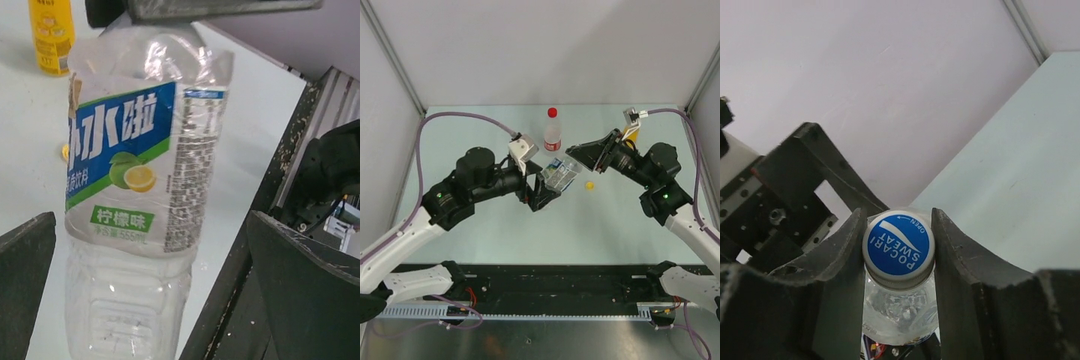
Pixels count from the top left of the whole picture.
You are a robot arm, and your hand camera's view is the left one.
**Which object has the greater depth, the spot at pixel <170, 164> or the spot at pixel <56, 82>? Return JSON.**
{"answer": "spot at pixel <56, 82>"}

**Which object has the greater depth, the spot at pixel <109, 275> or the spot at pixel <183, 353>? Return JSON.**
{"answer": "spot at pixel <183, 353>"}

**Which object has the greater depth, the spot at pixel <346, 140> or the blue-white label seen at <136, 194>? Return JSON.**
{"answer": "spot at pixel <346, 140>"}

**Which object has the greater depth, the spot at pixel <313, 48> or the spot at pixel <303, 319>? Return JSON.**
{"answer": "spot at pixel <313, 48>"}

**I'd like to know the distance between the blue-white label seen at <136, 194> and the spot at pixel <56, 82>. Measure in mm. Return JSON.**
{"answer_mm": 494}

